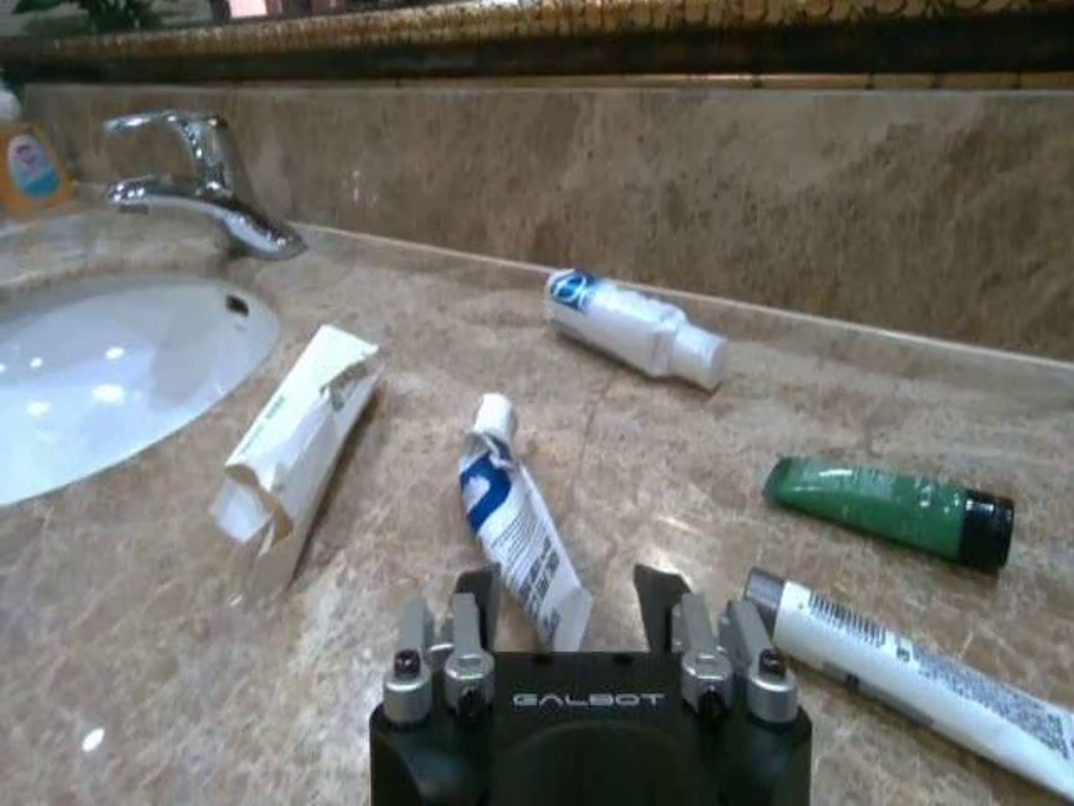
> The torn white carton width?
4.7 centimetres
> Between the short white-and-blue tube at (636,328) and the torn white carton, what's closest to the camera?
the torn white carton
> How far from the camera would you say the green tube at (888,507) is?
24.3 centimetres
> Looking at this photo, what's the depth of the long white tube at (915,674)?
19.2 centimetres
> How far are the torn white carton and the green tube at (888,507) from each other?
28.3 centimetres
